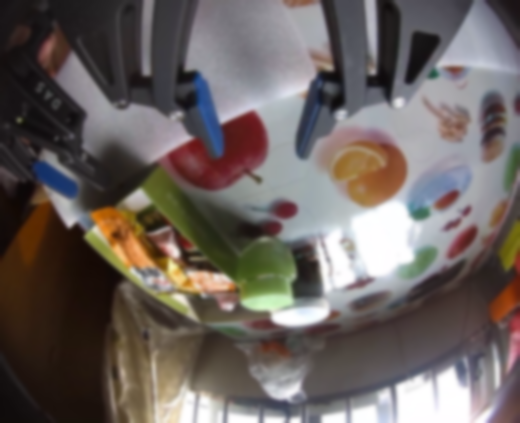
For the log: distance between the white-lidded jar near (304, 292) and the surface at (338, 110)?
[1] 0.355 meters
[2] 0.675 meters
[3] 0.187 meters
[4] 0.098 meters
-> 3
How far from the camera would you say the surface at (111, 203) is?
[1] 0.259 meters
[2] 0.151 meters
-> 2
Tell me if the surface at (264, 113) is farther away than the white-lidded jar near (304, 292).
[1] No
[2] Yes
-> 1
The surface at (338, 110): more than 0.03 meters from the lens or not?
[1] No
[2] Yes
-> 2
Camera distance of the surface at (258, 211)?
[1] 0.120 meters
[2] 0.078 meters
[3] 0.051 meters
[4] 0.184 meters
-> 4
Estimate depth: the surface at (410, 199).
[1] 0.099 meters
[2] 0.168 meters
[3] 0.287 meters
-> 2
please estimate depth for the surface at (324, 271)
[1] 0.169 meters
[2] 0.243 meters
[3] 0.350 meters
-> 2
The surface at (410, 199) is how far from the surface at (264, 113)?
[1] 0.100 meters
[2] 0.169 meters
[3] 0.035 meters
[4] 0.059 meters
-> 2
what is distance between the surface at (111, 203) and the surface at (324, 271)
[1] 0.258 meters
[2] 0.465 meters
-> 1
